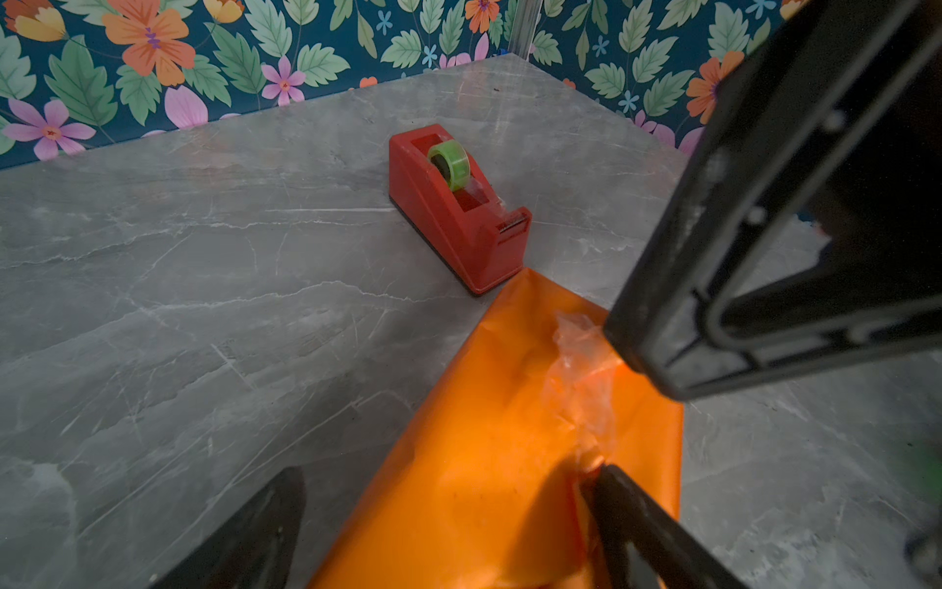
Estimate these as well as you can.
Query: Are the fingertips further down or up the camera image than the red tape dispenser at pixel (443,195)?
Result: The fingertips are further down in the camera image.
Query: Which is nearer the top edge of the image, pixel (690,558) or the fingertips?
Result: The fingertips are nearer the top of the image than pixel (690,558).
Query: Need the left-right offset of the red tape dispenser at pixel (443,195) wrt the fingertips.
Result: It's 1.1 centimetres to the left.
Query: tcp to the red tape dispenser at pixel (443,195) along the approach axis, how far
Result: 22.2 centimetres or so.
